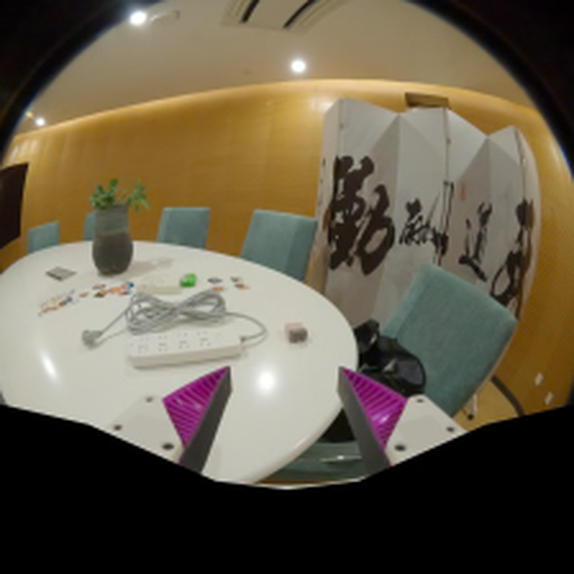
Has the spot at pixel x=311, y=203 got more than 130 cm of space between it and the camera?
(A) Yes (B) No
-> (A) Yes
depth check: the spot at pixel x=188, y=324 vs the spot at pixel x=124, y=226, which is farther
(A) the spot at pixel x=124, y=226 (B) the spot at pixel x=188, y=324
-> (A) the spot at pixel x=124, y=226
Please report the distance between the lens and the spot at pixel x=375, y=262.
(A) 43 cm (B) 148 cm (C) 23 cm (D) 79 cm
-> (B) 148 cm
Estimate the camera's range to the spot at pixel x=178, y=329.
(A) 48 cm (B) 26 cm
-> (A) 48 cm
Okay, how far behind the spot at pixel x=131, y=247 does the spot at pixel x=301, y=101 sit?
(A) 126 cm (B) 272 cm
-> (A) 126 cm
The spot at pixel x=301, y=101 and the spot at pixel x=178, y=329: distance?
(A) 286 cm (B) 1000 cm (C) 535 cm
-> (A) 286 cm
